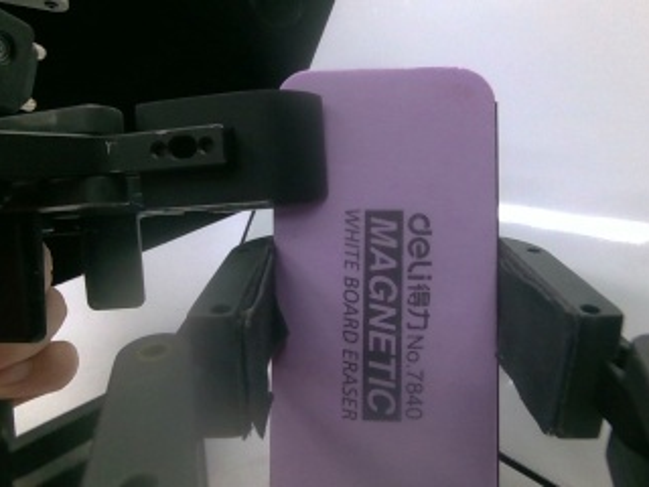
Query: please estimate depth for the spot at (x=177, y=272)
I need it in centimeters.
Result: ~43.1 centimeters.
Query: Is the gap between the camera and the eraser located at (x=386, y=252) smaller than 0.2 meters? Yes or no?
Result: Yes.
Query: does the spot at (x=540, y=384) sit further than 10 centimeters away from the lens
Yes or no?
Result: No.
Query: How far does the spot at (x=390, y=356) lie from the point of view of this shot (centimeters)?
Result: ~8.5 centimeters.
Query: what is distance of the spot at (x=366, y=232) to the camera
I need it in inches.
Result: ~3.4 inches.
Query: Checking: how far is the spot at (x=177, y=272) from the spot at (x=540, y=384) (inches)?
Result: ~15.8 inches.
